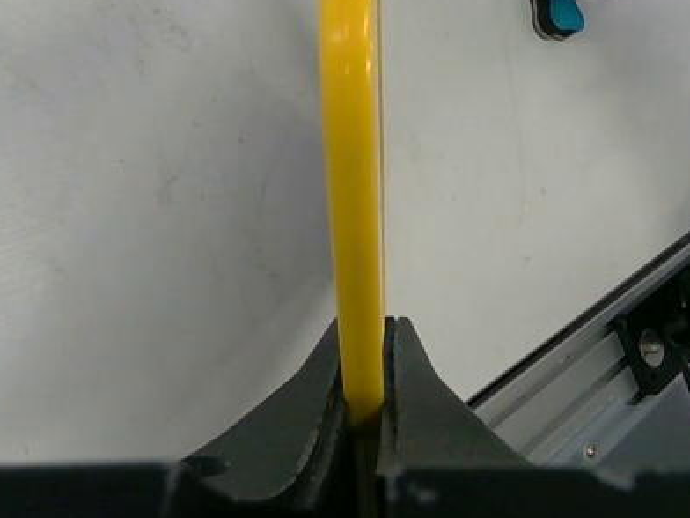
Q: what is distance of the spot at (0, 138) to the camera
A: 31.5 cm
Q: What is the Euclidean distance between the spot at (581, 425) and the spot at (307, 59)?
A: 31.1 cm
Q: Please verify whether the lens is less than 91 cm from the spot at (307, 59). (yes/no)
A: Yes
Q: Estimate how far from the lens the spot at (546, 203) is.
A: 49.5 cm
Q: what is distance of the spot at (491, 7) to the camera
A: 50.1 cm
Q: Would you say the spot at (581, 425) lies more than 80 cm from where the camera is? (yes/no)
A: No
